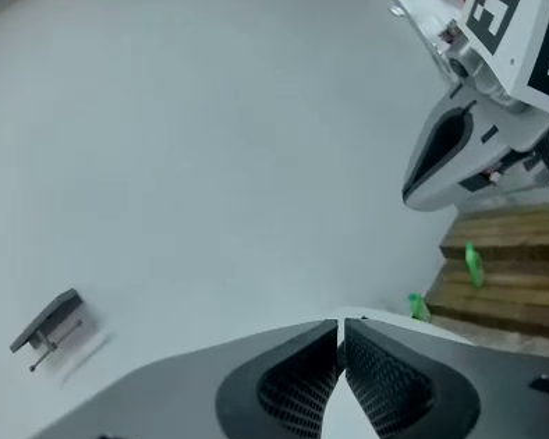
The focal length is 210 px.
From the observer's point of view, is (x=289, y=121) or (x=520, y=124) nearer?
(x=520, y=124)

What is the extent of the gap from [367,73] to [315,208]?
845mm

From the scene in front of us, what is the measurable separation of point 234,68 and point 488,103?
0.874 metres

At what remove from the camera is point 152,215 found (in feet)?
2.067

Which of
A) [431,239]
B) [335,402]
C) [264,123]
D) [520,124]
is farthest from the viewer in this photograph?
[431,239]

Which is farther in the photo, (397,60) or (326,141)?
(397,60)

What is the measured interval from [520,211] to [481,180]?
50.61 inches

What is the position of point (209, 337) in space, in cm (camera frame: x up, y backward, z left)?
(-36.6, -64.0, 21.9)

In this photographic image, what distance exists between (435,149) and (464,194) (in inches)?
2.51

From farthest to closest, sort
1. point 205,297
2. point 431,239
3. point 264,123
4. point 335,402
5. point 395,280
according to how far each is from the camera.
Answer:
point 431,239, point 395,280, point 264,123, point 205,297, point 335,402

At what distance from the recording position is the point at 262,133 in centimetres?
74.3

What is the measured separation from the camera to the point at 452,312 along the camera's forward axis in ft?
2.379

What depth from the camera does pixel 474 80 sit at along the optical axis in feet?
0.241

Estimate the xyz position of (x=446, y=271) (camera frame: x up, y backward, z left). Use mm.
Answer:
(-313, -911, -949)

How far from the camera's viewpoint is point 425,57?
3.864 feet

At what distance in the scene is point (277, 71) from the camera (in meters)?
0.780

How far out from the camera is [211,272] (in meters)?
0.663

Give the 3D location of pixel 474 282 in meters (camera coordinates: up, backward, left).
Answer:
(-0.319, -0.679, -0.913)

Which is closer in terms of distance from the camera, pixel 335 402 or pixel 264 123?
pixel 335 402

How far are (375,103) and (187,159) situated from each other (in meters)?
0.922

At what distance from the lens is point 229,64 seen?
72.5 cm

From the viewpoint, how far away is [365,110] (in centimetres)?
89.7

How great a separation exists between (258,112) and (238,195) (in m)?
0.319
